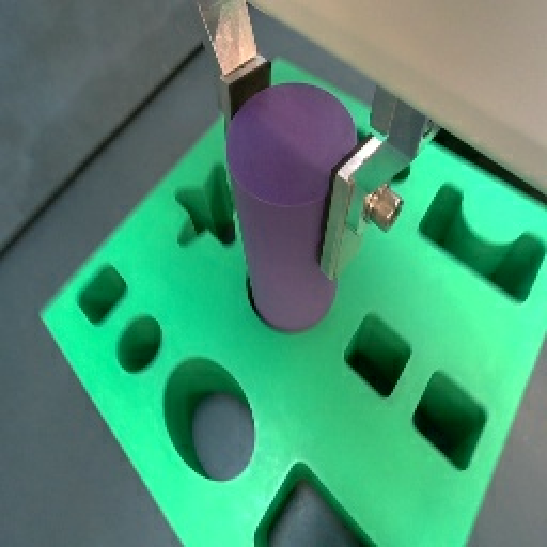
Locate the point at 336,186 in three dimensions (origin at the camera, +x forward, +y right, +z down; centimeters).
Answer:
(10.9, 2.3, -2.2)

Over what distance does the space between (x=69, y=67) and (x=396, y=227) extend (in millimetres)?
310

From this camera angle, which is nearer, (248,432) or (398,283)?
(398,283)

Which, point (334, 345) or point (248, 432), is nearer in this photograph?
point (334, 345)

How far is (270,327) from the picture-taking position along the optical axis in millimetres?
184

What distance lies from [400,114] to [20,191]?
32.5cm

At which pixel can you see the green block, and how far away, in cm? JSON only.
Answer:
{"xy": [129, 268], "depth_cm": 21.0}

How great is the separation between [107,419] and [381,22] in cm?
17.8

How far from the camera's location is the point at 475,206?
0.200 m

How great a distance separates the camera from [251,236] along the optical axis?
133 mm

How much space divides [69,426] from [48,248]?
0.420 feet

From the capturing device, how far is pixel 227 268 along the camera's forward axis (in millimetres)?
202

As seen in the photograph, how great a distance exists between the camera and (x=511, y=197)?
0.655ft

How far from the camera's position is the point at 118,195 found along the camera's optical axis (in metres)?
0.305

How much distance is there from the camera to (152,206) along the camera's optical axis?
9.02 inches

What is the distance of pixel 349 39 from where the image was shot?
0.070 meters

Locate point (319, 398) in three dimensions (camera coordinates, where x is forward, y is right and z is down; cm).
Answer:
(16.6, 2.6, 4.6)

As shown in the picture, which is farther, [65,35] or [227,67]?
[65,35]
